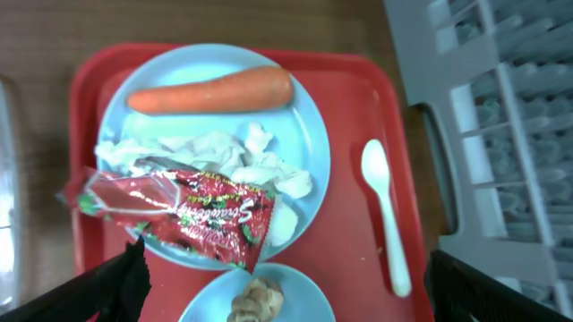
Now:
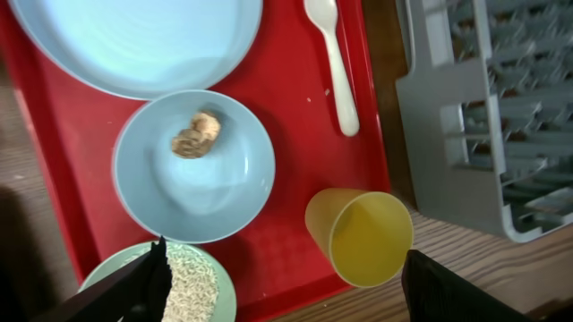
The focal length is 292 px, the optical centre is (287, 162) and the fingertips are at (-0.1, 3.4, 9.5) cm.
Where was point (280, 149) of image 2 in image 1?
[340, 316]
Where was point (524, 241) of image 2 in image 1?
out of view
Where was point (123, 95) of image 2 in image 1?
[186, 263]
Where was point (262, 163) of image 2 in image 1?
out of view
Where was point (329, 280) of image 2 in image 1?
out of view
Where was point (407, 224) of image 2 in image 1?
out of view
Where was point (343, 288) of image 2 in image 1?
out of view
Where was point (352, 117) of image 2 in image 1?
[405, 279]
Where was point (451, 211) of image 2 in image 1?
out of view
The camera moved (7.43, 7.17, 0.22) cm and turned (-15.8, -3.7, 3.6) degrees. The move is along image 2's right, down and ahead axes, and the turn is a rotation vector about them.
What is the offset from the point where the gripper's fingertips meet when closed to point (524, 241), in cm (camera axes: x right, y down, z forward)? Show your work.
In image 1: out of view, so can't triangulate
Depth ≈ 25.0 cm
Right of the camera ≈ 20.7 cm
Down from the camera ≈ 6.9 cm
From the fingertips = (right, down, depth) − fingertips = (20.7, 6.9, 25.0) − (-0.1, 3.4, 9.5) = (20.8, 3.5, 15.5) cm
Would the fingertips close on that exact spot? no
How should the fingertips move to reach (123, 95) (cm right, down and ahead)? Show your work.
In image 1: (186, 263)
Lens distortion: small
With the camera's turn undone = (186, 263) rotated by (15.8, 3.7, -3.6) degrees = (215, 183)
Parallax in x = 215 − 123 = 92 px
Pixels from centre = 215 − 287 = -72 px
Depth = (focal length × move right − pixels from centre × move ahead) / parallax = (292 × 7.43 − (-72) × 0.22) / 92 = (2169.56 − (-15.84)) / 92 = 2185.4 / 92 = 23.8 cm
Right of the camera = (x − centre x) × depth / focal length = (123 − 287) × 23.8 / 292 = -13.4 cm
Down from the camera = (y − centre y) × depth / focal length = (95 − 162) × 23.8 / 292 = -5.5 cm
From the fingertips = (right, down, depth) − fingertips = (-13.4, -5.5, 23.8) − (-0.1, 3.4, 9.5) = (-13.3, -8.9, 14.3) cm
Would the fingertips close on that exact spot? no
